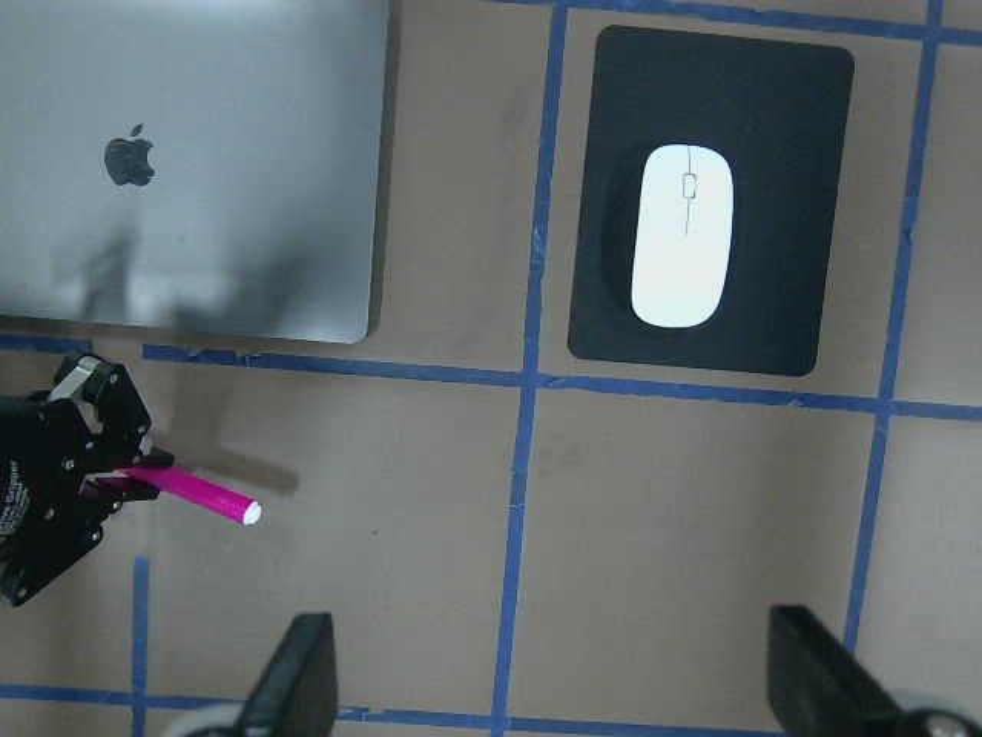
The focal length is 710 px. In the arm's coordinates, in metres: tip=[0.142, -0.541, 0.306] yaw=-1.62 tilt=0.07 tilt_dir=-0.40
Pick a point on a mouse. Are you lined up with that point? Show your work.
Mouse: pixel (683, 237)
Where the gripper would land: (503, 434)
Error right in the picture ≈ 0.112 m
Error up in the picture ≈ 0.124 m
Picture right, in the arm's axes = (cos(yaw), sin(yaw)) = (cos(-1.62), sin(-1.62)) = (-0.049, -0.999)
Picture up, in the arm's axes = (-sin(yaw), cos(yaw)) = (0.999, -0.049)
Move = error right × picture right + error up × picture up = 0.112 × (-0.049, -0.999) + 0.124 × (0.999, -0.049) = (0.118, -0.118) m
Target = tip + move = (0.142, -0.541) + (0.118, -0.118) = (0.260, -0.659) m
Length of the move = √(0.118² + (-0.118)²) = 0.167 m
Lined up (within 0.02 m)? 0.167 ≥ 0.02, so no
